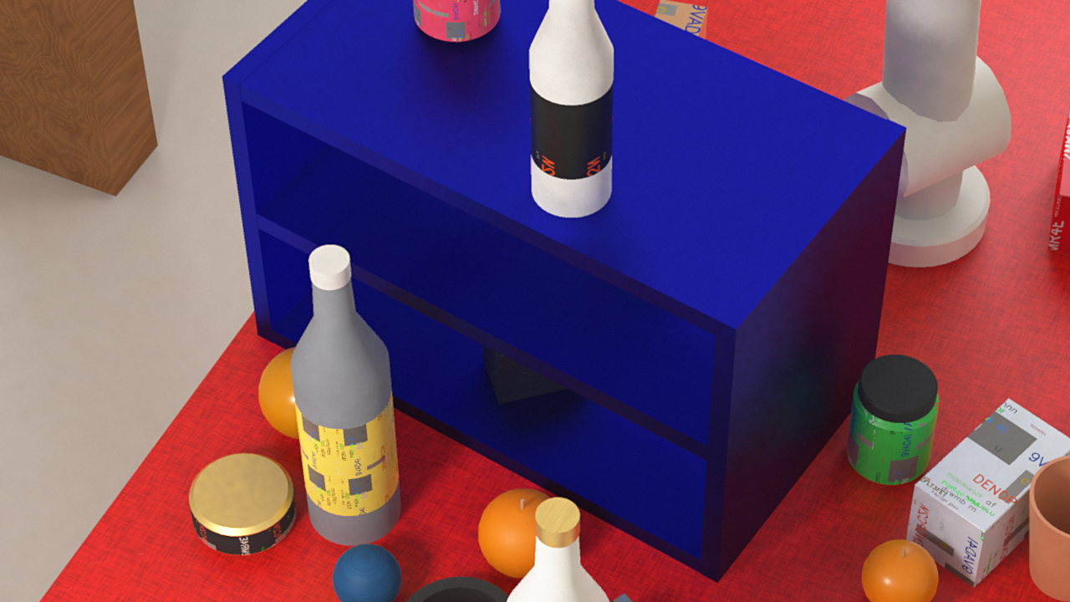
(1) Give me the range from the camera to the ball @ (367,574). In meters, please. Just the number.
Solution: 1.99
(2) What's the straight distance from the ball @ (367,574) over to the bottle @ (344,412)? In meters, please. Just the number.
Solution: 0.14
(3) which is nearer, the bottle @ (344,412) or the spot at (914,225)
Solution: bottle @ (344,412)
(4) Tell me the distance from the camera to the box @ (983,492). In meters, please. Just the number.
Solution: 2.01
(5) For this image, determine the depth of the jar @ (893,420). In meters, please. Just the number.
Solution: 2.04
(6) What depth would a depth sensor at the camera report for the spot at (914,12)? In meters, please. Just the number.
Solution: 2.10
